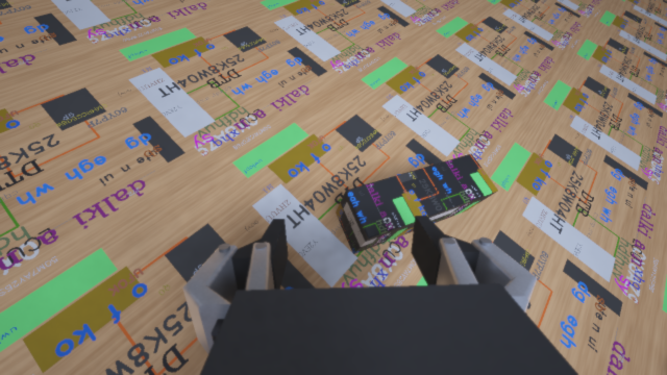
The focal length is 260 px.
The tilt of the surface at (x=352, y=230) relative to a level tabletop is 90°.
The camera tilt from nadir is 30°.
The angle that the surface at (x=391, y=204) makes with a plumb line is 90°.
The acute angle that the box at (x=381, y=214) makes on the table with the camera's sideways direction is 22°.
